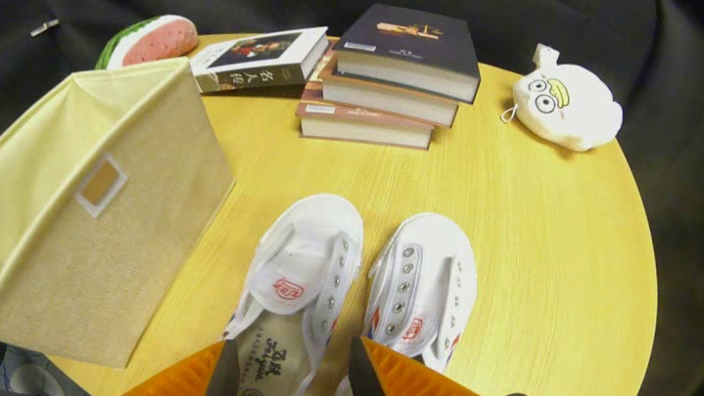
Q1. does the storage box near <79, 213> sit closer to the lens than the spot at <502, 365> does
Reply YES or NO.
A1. YES

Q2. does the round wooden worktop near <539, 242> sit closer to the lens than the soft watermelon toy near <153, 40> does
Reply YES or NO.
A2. YES

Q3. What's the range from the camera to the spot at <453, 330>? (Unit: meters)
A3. roughly 0.203 m

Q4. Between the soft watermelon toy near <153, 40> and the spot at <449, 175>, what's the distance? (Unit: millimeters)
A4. roughly 580 mm

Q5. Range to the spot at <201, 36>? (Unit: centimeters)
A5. roughly 66.5 cm

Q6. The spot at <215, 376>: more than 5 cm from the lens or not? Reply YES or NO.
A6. YES

